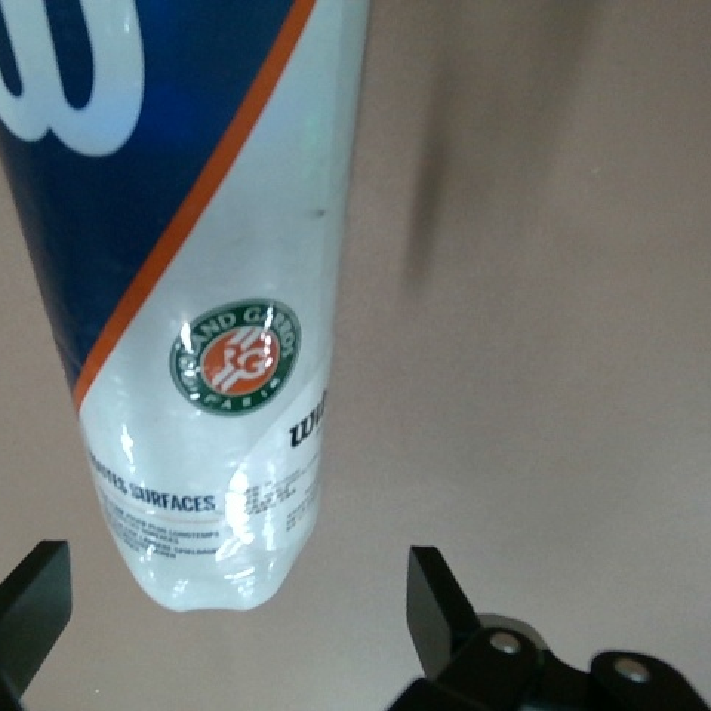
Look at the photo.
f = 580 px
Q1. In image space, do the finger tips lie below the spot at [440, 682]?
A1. No

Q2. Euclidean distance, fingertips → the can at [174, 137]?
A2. Approx. 12 cm

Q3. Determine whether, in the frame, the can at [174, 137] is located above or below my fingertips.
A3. Above

